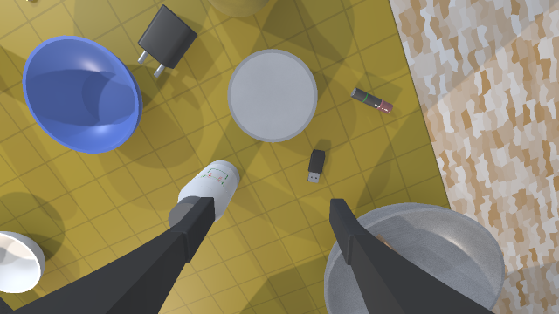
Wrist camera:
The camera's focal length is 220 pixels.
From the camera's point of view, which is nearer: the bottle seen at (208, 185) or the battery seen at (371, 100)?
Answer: the bottle
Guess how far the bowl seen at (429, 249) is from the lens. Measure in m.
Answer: 0.271 meters
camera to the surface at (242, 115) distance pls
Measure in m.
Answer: 0.206 meters
